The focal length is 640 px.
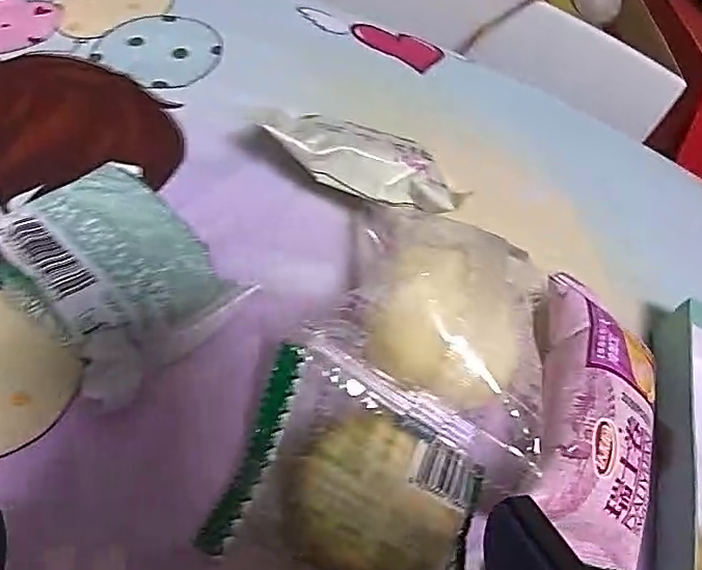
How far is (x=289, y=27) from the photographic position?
1.066 feet

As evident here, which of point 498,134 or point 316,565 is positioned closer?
point 316,565

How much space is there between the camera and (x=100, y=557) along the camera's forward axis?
15.1cm

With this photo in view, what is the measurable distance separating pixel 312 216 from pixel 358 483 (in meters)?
0.11

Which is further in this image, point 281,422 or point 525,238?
point 525,238

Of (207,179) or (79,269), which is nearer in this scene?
(79,269)

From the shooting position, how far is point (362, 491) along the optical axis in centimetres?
17.0

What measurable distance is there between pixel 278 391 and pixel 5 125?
156mm

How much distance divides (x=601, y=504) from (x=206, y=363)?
13.4 cm

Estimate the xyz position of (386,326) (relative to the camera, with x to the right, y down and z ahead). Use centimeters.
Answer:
(1.1, 1.2, 19.3)

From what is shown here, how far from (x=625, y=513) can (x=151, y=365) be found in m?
0.16

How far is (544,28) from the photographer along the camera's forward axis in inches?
15.37

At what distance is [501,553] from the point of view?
4.11 inches

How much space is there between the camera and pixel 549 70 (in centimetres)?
41.0

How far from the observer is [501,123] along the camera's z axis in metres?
0.34

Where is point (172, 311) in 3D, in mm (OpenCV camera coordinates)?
(-51, 8, 178)

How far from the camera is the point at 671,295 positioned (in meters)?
0.31

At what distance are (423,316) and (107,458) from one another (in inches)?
3.99

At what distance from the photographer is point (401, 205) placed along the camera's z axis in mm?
234

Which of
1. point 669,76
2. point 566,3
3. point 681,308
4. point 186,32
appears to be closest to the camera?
point 681,308

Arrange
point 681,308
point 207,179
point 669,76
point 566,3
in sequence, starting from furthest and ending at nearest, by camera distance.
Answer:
point 566,3
point 669,76
point 681,308
point 207,179

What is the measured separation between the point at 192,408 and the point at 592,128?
315mm

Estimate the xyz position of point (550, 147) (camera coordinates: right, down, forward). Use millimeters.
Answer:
(114, -77, 343)
